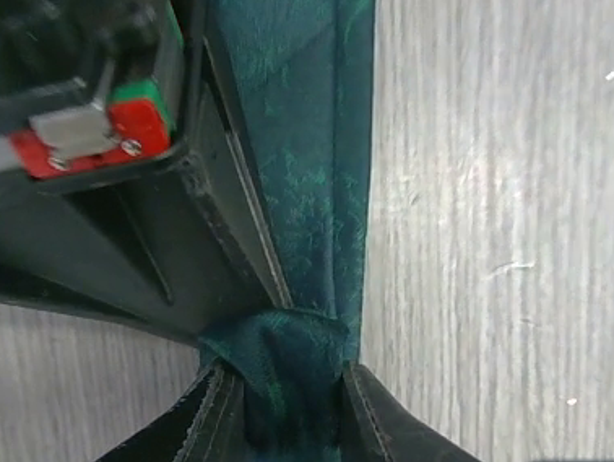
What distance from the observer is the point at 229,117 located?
127 mm

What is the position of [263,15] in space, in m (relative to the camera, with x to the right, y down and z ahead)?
(-0.010, -0.048, 0.150)

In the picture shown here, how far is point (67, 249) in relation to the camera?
12.5 centimetres

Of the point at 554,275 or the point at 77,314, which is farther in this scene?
the point at 554,275

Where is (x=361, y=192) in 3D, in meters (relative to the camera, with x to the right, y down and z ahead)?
(0.013, -0.009, 0.158)

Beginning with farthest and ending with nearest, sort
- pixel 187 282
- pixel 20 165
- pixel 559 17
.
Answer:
pixel 559 17
pixel 187 282
pixel 20 165

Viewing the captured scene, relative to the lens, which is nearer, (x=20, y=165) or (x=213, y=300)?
(x=20, y=165)

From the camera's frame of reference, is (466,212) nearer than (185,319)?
No

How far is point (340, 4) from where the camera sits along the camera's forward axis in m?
0.153

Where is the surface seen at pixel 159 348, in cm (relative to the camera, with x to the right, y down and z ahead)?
(-4.0, 3.2, 17.1)

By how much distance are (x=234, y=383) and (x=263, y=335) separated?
21mm

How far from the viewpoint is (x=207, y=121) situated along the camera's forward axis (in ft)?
0.350

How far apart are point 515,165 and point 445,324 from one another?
4.6cm

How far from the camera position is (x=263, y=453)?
0.486ft

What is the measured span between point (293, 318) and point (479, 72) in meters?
0.079

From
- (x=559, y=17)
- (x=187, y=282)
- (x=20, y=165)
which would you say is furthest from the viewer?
(x=559, y=17)

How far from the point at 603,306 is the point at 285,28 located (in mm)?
111

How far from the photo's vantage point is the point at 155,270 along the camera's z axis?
13.3cm

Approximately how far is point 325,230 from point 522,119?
6.0 cm

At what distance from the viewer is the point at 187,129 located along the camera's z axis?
3.58 inches

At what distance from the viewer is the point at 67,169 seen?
86 millimetres

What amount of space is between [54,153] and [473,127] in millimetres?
115

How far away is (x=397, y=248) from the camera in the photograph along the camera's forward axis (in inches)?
6.70
